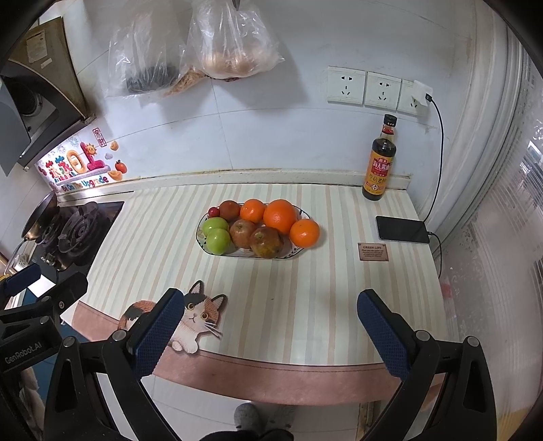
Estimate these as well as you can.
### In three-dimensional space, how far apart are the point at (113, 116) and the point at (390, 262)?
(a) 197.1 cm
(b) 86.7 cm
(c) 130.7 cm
(b)

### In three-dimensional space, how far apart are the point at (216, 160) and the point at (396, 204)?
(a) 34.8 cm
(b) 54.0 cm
(b)

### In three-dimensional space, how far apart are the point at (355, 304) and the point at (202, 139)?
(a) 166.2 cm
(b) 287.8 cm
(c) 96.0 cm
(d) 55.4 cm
(d)

